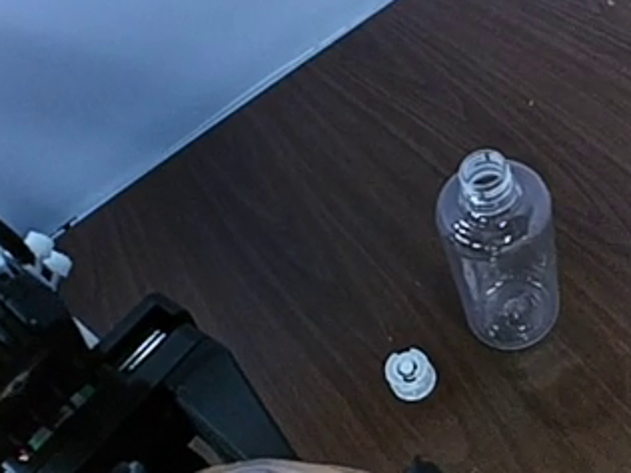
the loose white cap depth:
44 cm.
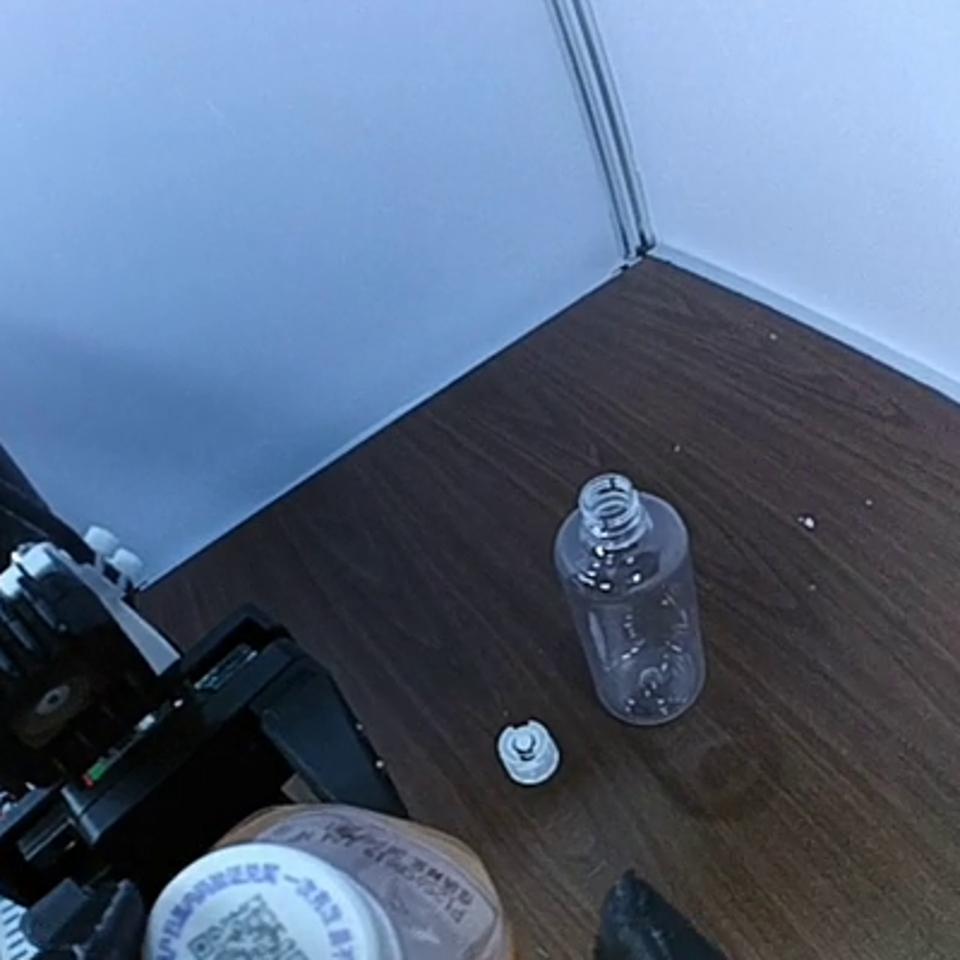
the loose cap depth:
45 cm.
